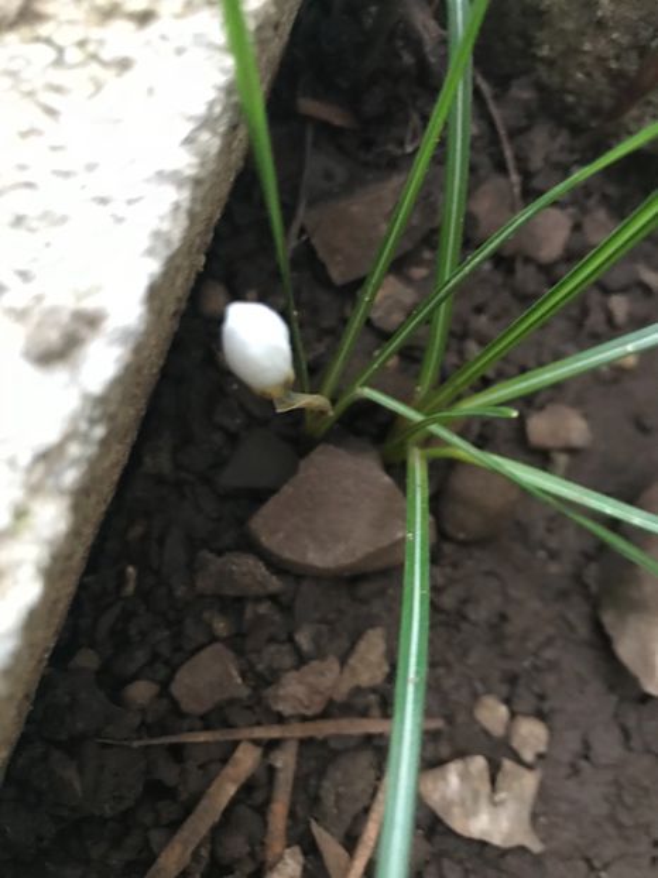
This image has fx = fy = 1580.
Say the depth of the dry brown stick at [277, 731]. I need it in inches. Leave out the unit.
15
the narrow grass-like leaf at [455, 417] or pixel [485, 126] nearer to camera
narrow grass-like leaf at [455, 417]
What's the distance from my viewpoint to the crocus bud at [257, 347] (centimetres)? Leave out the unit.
33
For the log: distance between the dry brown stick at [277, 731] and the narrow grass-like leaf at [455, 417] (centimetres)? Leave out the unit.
9
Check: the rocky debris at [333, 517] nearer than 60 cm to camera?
yes
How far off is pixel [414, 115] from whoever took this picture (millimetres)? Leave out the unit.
427
